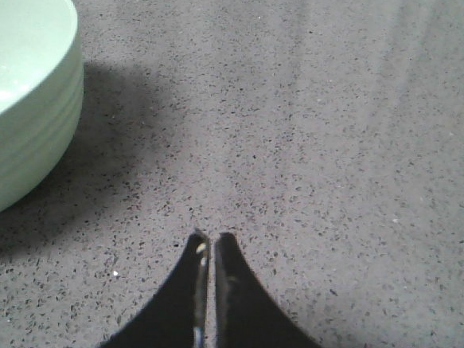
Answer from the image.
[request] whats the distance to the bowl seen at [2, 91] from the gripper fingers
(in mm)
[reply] ~269mm
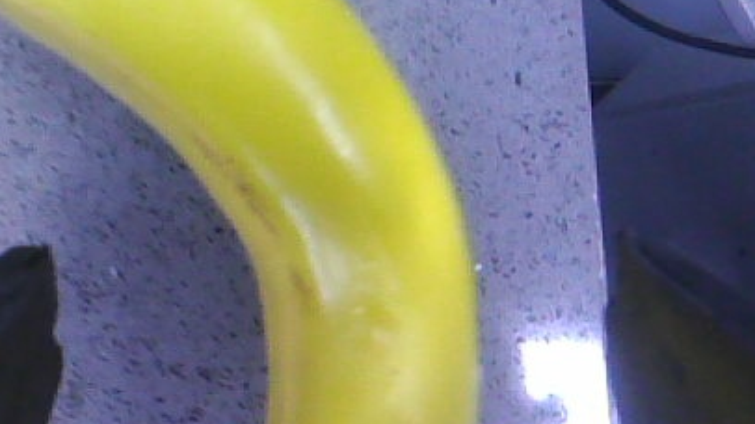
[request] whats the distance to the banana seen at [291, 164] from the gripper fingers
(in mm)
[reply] ~34mm
